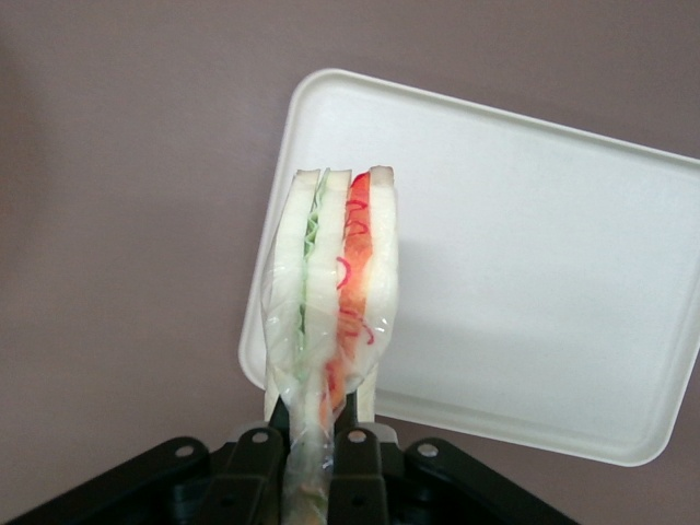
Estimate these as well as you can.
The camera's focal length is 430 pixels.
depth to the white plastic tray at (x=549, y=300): 36.0 cm
